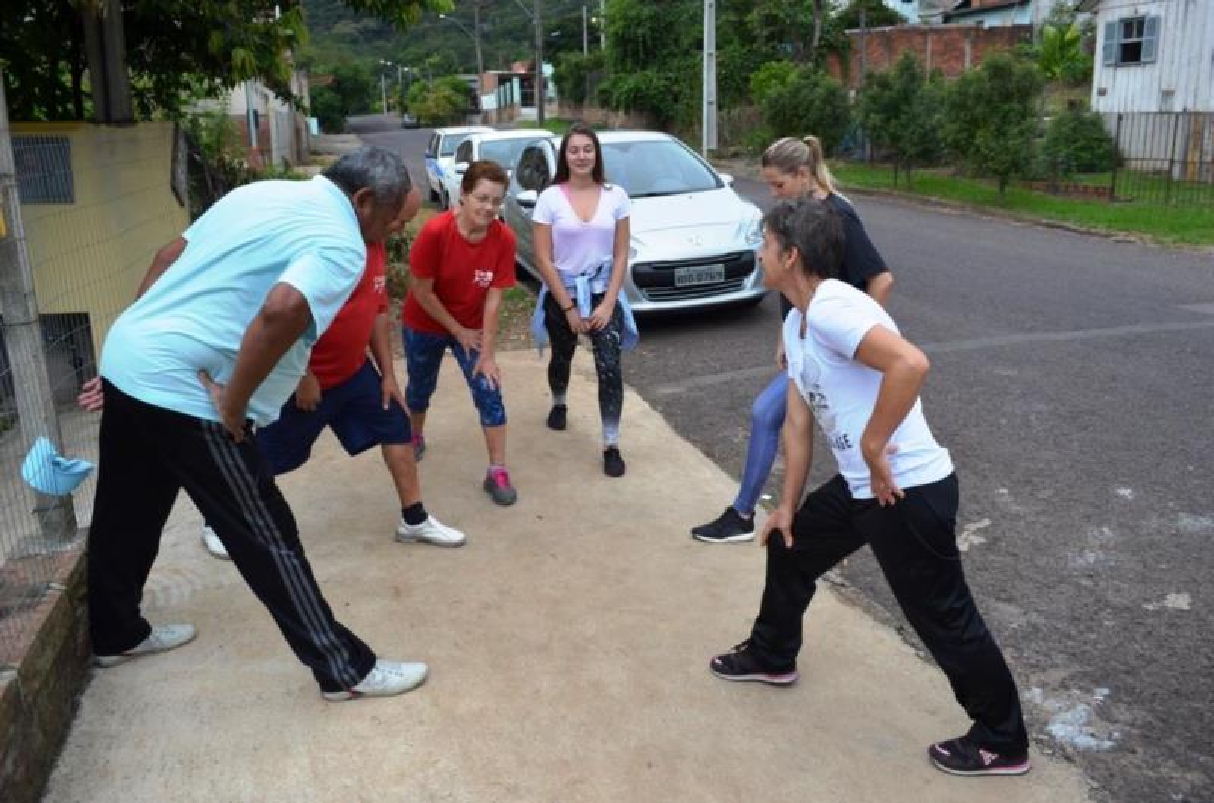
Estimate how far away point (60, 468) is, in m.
3.512
